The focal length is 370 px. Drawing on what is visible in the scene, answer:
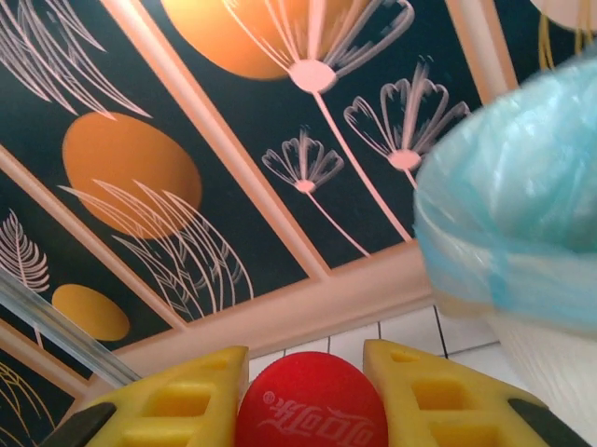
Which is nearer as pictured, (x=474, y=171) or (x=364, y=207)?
(x=474, y=171)

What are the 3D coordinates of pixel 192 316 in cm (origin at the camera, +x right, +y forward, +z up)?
(-22.1, 77.1, -18.6)

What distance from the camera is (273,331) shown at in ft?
2.51

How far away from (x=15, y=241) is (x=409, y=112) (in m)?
0.76

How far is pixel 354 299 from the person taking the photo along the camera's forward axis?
683 millimetres

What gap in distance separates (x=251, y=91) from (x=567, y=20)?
1.226 ft

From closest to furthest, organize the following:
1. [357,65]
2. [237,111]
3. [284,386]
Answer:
[284,386] → [357,65] → [237,111]

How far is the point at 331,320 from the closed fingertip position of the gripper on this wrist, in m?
0.64

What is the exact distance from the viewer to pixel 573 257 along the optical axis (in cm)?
20.4

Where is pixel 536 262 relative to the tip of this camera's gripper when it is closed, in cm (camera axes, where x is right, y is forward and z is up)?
(13.9, 12.3, 1.4)

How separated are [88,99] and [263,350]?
0.55m

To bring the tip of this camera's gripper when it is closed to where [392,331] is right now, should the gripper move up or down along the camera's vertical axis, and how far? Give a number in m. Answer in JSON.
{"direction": "down", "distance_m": 0.142}

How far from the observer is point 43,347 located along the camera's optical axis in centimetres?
79.7

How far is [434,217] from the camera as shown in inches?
11.90

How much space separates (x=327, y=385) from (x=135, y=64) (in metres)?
0.54

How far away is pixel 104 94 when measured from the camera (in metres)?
0.52

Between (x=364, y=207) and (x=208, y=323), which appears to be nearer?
(x=364, y=207)

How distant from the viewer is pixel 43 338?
2.636ft

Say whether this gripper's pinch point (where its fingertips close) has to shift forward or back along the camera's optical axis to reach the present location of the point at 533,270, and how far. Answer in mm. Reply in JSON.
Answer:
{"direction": "forward", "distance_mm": 127}

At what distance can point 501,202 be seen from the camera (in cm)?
39.2

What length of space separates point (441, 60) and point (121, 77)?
0.42 metres

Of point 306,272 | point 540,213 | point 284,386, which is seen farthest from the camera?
point 306,272

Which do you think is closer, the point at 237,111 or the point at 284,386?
the point at 284,386

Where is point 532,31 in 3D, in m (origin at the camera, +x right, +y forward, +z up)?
(0.265, 0.413, 0.223)

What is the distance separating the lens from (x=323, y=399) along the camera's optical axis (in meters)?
0.07

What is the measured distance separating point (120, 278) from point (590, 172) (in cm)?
76.2

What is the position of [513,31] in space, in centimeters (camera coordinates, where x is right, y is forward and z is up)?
(24.5, 41.5, 22.4)
